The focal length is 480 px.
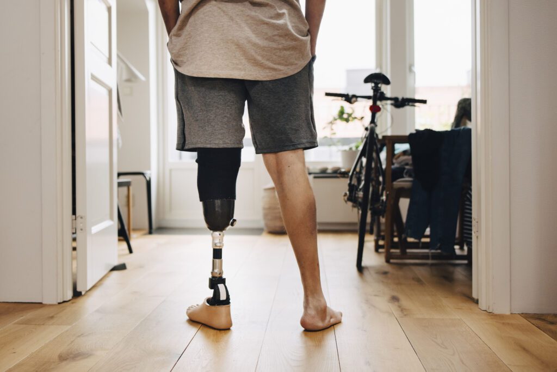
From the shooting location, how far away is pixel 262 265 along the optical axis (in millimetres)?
2197

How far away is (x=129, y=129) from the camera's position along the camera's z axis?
405 centimetres

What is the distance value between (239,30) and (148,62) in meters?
3.17

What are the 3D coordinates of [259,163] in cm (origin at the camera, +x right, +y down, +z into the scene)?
(-17, -20, 424)

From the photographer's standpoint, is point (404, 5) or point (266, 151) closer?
point (266, 151)

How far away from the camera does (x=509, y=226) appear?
4.56ft

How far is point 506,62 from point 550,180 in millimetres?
365

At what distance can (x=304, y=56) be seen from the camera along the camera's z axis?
1.19 metres

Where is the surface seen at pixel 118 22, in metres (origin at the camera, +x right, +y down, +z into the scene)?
(-1.35, -1.38, 4.04)

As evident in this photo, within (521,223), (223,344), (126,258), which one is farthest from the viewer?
(126,258)

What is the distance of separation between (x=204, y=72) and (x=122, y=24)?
131 inches

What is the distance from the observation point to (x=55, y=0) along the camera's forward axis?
1516mm

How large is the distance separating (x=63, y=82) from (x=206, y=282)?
0.86 metres

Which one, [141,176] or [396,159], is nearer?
[396,159]

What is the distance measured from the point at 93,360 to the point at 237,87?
2.29 feet

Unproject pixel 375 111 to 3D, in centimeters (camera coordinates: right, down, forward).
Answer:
(44, -34, 216)

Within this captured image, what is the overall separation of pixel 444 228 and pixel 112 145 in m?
1.45

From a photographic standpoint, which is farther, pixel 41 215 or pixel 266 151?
pixel 41 215

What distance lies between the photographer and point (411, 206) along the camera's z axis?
7.00 ft

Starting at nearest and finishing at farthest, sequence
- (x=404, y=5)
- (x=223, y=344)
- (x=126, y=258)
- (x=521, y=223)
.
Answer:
(x=223, y=344) → (x=521, y=223) → (x=126, y=258) → (x=404, y=5)

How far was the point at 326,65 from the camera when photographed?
14.6ft

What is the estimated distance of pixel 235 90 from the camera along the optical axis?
1.18 metres

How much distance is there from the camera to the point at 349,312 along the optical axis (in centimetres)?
139
